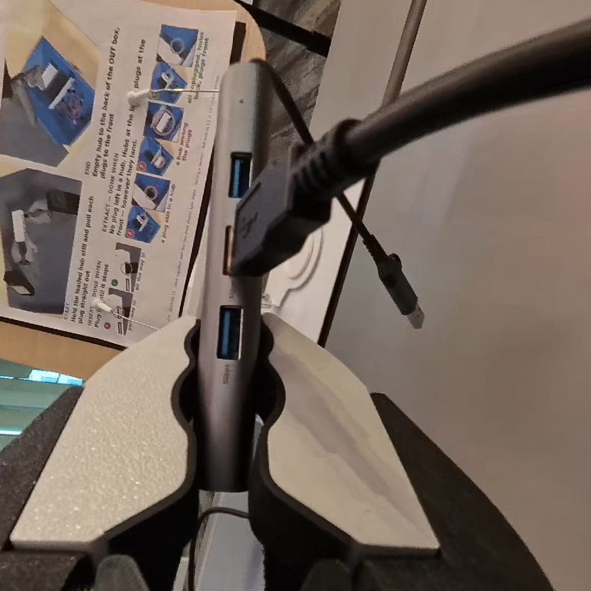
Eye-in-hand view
Depth reading at the grey USB hub seen at <232, 261>? In centimeters, please.
=> Somewhere near 9.3 centimetres.
Tell me which of the black USB plug seen at <274, 229> and the spot at <111, 247> sits nearer to the lens.
=> That would be the black USB plug seen at <274, 229>.
How far away from the viewer does the spot at <587, 75> sit? In centimeters, please.
=> About 4.4 centimetres from the camera.
Which is farther out, the spot at <167, 440> or the spot at <46, 282>?
=> That would be the spot at <46, 282>.
Could you estimate how far the spot at <563, 40> is from the camera? In centimeters, please.
=> 4.6 centimetres.
